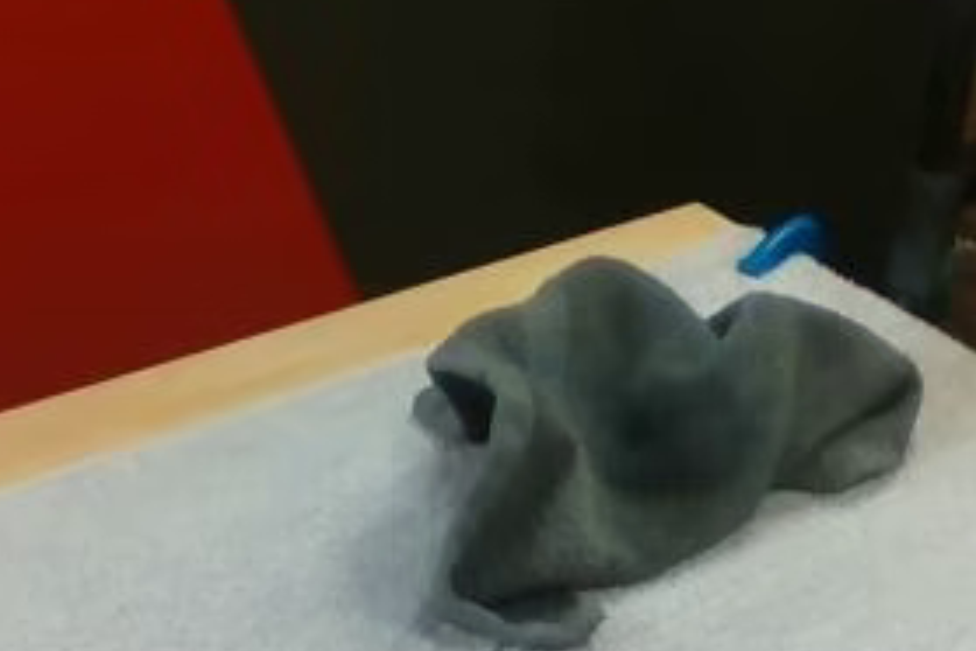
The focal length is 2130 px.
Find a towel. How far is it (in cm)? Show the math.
Pixel: (631, 421)
Endpoints: (558, 277), (707, 546)
Span in the image = √((707 - 558)² + (546 - 277)²) = 308 px
Real span ≈ 10.7 cm
Depth = focal length · real span / span in the image = 2130 · 10.7 / 308 = 74.0 cm
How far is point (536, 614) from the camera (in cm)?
68.8
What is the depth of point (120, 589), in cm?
69.7
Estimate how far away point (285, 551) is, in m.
0.721
